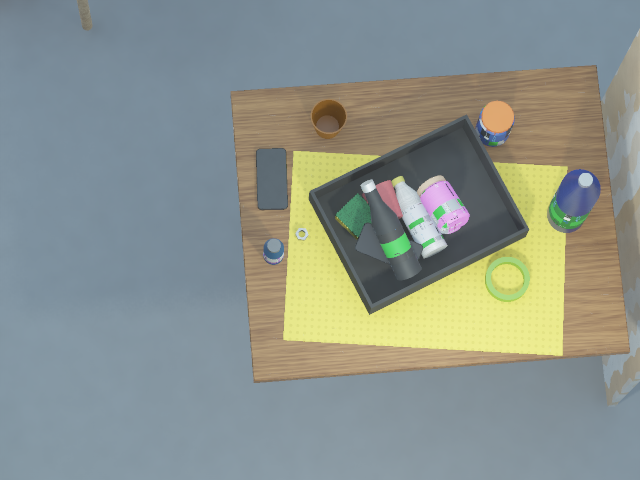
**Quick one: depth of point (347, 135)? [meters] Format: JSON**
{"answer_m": 5.30}

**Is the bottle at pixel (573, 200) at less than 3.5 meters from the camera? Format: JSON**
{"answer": false}

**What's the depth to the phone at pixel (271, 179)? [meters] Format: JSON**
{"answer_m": 5.26}

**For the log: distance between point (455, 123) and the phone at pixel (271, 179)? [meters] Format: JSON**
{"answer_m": 0.44}

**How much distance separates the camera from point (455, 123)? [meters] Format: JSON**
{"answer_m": 5.24}

